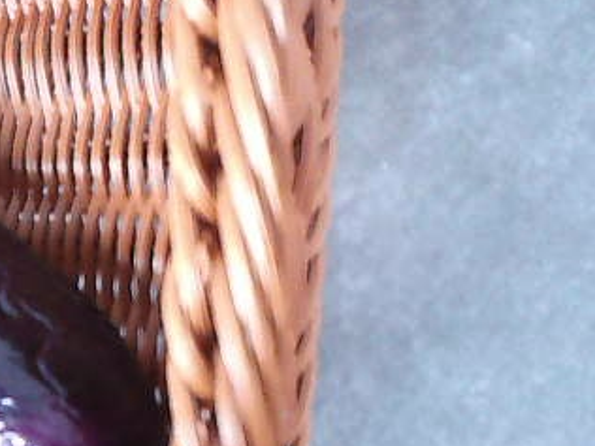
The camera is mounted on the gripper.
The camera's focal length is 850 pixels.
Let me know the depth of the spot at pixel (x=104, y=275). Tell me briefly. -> 18.6 cm from the camera.
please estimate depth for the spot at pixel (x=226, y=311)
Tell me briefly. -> It's roughly 9.5 cm from the lens.
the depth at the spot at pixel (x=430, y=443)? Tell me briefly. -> Its depth is about 24.4 cm.
